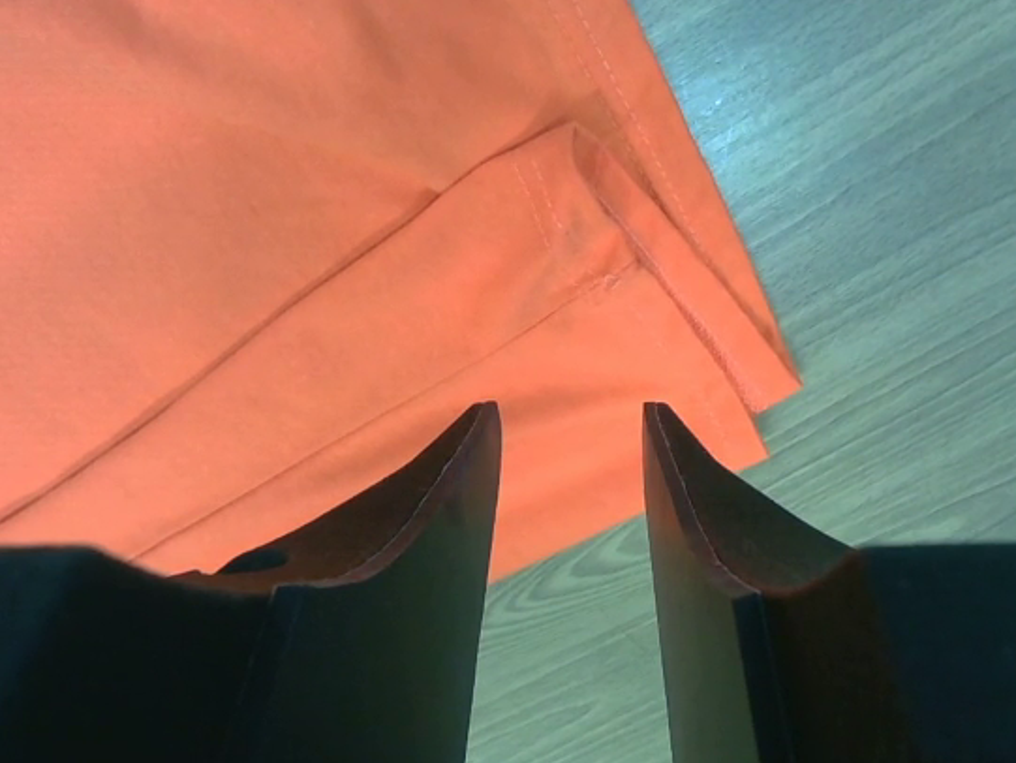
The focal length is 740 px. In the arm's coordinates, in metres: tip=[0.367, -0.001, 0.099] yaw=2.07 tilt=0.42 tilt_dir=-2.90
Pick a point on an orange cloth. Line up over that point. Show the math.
Orange cloth: at (354, 173)
Where the gripper would land: (546, 265)
Offset right in the image ≈ -0.052 m
Offset up in the image ≈ 0.030 m
Image right, in the arm's axes = (cos(yaw), sin(yaw)) = (cos(2.07), sin(2.07)) = (-0.479, 0.878)
Image up, in the arm's axes = (-sin(yaw), cos(yaw)) = (-0.878, -0.479)
Move = offset right * image right + offset up * image up = -0.052 * (-0.479, 0.878) + 0.030 * (-0.878, -0.479) = (-0.001, -0.060) m
Target = tip + move = (0.367, -0.001) + (-0.001, -0.060) = (0.366, -0.061) m
Distance to move = sqrt((-0.001)^2 + (-0.060)^2) = 0.060 m
Lined up before moving (within 0.02 m)? 0.060 >= 0.02, so no
